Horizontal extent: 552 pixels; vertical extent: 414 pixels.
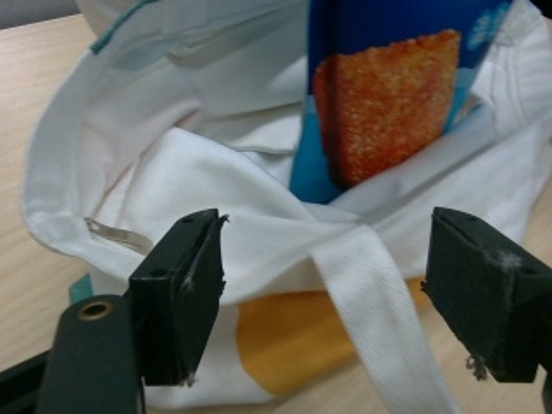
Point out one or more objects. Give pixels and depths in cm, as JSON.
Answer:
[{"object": "packet", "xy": [388, 95], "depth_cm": 15.6}, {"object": "white strap", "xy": [380, 318], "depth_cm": 9.2}]

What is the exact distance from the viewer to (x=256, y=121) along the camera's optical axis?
9.42 inches

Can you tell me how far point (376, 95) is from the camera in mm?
155

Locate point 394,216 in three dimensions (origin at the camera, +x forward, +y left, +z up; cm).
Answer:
(16.8, -5.4, -0.4)

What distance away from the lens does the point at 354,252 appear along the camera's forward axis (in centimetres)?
9.9

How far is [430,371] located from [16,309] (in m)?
0.174

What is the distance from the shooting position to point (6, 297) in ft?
0.576

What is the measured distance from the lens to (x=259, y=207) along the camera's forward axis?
0.175 m

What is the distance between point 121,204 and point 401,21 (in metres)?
0.148

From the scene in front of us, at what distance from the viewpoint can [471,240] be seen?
0.078 m

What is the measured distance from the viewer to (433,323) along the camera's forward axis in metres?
0.178

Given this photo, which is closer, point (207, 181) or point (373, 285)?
point (373, 285)

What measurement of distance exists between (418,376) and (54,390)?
8.5 centimetres

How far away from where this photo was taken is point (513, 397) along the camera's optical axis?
0.158 metres

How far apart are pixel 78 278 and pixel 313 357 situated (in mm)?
118

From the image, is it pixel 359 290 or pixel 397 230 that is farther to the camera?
pixel 397 230

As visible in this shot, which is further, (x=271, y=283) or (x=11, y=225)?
(x=11, y=225)

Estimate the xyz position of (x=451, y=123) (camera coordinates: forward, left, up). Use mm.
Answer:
(185, -89, 43)
